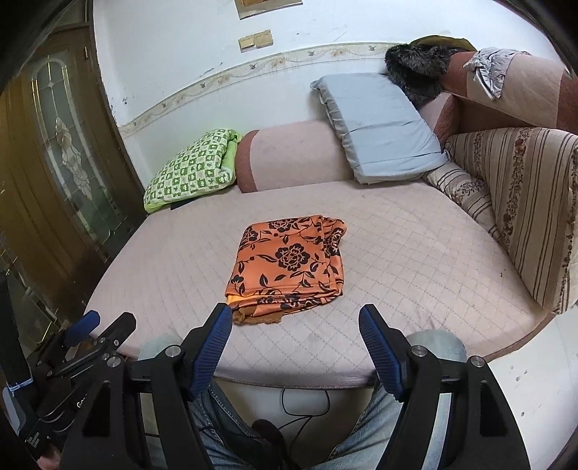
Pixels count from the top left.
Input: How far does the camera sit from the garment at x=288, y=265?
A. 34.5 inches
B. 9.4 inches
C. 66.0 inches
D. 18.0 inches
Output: D.
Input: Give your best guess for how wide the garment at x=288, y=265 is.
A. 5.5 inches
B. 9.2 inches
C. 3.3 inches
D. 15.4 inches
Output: B.
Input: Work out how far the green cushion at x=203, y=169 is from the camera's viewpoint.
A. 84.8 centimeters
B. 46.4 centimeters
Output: A.
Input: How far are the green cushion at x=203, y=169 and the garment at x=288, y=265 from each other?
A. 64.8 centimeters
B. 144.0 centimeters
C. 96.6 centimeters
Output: A.
